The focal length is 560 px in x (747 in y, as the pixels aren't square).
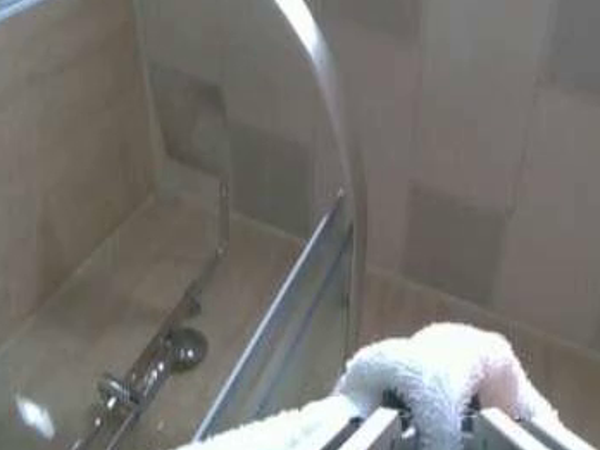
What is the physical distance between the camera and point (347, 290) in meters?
1.370

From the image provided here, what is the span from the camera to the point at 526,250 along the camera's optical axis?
151.9 cm

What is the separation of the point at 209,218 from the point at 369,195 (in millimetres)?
557

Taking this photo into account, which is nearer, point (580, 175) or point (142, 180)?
point (580, 175)

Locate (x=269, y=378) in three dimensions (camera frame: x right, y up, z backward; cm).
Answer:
(-5.1, -20.6, -103.4)

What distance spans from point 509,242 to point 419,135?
34.6 centimetres

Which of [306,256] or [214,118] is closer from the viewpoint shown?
[306,256]

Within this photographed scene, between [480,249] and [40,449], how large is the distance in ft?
3.833

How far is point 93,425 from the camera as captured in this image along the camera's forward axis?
143.8cm

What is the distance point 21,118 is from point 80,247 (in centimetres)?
35.4

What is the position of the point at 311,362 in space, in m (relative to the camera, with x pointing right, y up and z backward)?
(0.028, -0.228, -1.257)

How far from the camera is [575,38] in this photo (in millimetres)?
1242

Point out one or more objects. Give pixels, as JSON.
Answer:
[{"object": "towel", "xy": [440, 362]}]

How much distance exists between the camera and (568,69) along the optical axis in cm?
127.8

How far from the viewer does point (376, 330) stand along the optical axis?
1625 millimetres

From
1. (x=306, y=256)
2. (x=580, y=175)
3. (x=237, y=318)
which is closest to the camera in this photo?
(x=306, y=256)

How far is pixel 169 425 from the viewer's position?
1445 mm

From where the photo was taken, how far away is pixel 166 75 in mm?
1440
